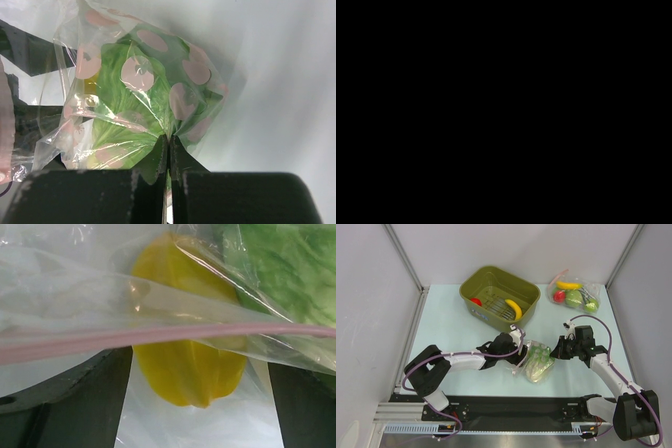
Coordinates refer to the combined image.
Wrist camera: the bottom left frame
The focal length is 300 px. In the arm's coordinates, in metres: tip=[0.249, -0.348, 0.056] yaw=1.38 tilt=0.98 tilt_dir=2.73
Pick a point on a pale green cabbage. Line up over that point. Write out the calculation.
Pale green cabbage: at (298, 241)
Spot straight below the gripper: (196, 341)
Error right in the picture ≈ 0.042 m
Error up in the picture ≈ 0.048 m
Picture right, in the arm's axes = (cos(yaw), sin(yaw)) = (cos(1.38), sin(1.38)) = (0.190, 0.982)
Picture up, in the arm's axes = (-sin(yaw), cos(yaw)) = (-0.982, 0.190)
Move = error right × picture right + error up × picture up = 0.042 × (0.190, 0.982) + 0.048 × (-0.982, 0.190) = (-0.039, 0.050) m
Goal = tip + move = (0.249, -0.348) + (-0.039, 0.050) = (0.210, -0.298) m
Length of the move = √((-0.039)² + 0.050²) = 0.063 m
Lined up before moving (within 0.02 m)? 0.063 ≥ 0.02, so no
